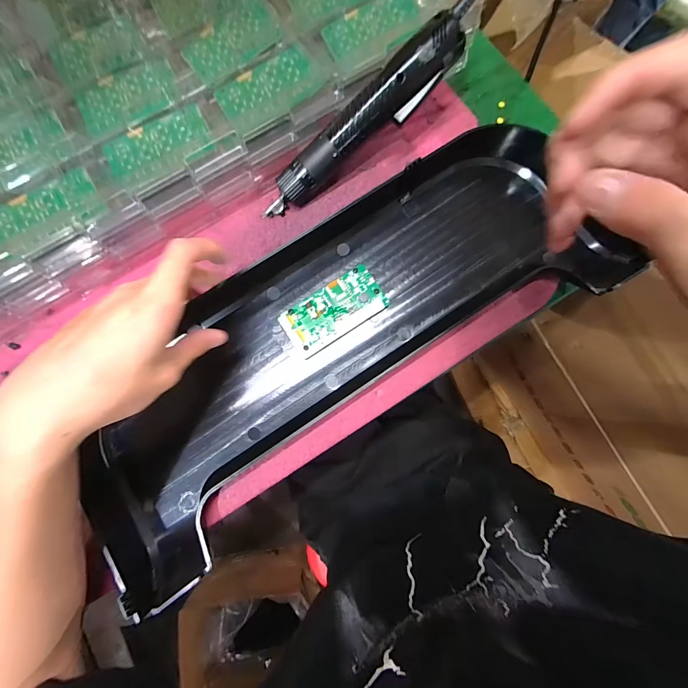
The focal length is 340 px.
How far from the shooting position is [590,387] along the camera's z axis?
540 mm

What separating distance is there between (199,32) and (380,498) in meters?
0.549

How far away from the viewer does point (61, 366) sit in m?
0.174

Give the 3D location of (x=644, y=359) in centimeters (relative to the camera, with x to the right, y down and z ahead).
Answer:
(37.7, 1.9, 43.2)

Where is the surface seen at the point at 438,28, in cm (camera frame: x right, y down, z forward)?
(7.6, -25.5, 26.7)

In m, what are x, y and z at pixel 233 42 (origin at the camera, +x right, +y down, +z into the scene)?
(-0.108, -0.295, 0.318)

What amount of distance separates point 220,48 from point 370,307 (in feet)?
0.959

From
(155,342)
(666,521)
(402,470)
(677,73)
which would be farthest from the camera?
(666,521)

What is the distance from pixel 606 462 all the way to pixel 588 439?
0.043 meters

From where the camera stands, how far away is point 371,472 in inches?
18.05

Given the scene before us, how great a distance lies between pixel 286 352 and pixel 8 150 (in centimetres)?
31.2

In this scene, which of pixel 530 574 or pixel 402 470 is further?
pixel 402 470

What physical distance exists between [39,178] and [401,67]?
0.328 m

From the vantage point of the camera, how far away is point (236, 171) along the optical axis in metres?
0.309

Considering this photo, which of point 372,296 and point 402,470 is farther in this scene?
point 402,470

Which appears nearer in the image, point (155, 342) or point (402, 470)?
point (155, 342)

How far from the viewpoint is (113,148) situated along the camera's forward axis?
29.6cm

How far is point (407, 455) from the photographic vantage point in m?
0.460

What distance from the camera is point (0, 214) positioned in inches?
11.04

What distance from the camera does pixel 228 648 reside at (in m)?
0.818

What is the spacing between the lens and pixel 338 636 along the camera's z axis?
29.8cm

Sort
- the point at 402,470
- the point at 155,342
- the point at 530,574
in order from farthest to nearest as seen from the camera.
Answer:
the point at 402,470
the point at 530,574
the point at 155,342

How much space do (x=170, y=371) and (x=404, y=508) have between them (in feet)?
1.096
